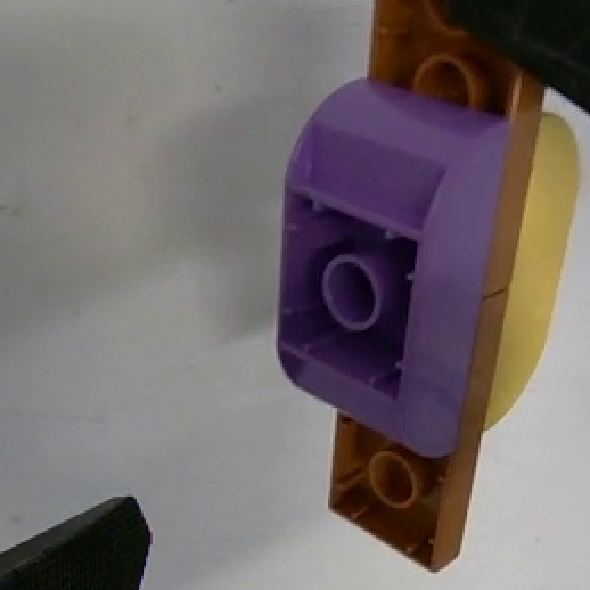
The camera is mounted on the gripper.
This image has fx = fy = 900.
Measured end to end, the purple lego is approximately 59mm.
